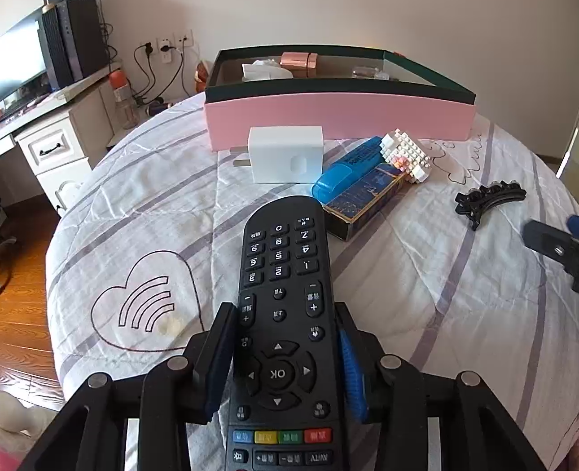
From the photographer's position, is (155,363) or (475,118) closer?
(155,363)

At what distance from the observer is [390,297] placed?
126 mm

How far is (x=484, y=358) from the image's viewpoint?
0.322 feet

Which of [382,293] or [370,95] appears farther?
[370,95]

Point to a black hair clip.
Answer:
(490, 199)

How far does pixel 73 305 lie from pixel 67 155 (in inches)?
37.50

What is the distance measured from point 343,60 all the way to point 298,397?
46.3 centimetres

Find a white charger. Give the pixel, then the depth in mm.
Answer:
(286, 154), 174 mm

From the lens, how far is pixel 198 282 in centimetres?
13.2

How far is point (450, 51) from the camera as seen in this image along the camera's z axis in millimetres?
1126

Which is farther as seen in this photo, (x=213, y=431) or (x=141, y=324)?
(x=141, y=324)

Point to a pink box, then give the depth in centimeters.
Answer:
(340, 116), 22.6 centimeters

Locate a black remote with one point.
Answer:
(282,258)

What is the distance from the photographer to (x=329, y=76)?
395 mm

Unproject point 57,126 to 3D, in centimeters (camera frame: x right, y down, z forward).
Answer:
(-77.4, -37.3, 62.6)

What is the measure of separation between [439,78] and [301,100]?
210mm

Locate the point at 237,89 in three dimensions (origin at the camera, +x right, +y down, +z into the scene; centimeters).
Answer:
(-4.1, -11.7, 19.7)

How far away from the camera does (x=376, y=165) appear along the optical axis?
191 millimetres

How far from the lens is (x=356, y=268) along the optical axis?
13.9 cm

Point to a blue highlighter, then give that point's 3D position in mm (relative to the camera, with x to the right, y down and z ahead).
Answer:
(347,168), at (39, -45, 181)

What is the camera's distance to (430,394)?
0.06 meters

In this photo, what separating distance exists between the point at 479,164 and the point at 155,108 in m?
1.20

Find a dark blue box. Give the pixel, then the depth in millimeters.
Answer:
(369, 202), 158 millimeters
